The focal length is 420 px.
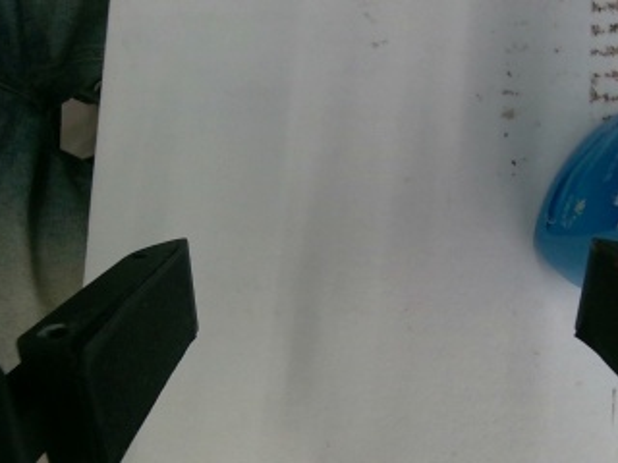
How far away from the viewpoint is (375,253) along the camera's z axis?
7.31 inches

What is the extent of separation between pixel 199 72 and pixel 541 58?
6.23 inches

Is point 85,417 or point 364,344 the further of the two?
point 364,344

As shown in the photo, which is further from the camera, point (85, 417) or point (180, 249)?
point (180, 249)

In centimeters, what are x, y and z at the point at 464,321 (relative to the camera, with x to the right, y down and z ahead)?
(7.0, 4.0, 18.2)

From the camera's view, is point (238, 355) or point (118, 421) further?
point (238, 355)

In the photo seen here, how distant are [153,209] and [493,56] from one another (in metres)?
0.170

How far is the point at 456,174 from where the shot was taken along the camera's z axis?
0.609 ft

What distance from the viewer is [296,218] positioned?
0.617ft

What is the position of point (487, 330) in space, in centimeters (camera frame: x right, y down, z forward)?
(8.0, 4.5, 18.1)

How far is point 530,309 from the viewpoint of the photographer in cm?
18.1

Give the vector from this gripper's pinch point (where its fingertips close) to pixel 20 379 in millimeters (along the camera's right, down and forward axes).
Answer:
(-59, 12, -49)

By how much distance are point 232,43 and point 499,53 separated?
12.3 centimetres

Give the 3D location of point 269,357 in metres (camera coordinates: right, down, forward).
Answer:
(-0.017, 0.055, 0.186)

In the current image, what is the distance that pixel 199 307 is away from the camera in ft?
0.618

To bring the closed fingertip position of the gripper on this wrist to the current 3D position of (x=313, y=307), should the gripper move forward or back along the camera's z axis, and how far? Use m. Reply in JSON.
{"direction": "forward", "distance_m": 0.075}

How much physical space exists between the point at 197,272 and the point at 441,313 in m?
0.109

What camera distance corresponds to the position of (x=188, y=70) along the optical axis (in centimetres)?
19.4

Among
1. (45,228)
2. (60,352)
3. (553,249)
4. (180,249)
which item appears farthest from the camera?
(45,228)

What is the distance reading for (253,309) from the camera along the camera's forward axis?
0.614ft

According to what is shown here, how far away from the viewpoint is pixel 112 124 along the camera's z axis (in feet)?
0.638

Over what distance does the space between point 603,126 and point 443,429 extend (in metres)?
0.152

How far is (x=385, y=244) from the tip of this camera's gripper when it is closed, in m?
0.076

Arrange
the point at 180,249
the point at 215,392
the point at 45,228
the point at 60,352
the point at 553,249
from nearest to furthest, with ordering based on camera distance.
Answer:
the point at 60,352 → the point at 180,249 → the point at 553,249 → the point at 215,392 → the point at 45,228

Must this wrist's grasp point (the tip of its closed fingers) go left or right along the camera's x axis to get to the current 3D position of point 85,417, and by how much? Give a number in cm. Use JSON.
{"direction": "left", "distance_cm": 5.1}

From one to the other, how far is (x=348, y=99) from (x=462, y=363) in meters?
0.130

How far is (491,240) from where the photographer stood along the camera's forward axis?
183 mm
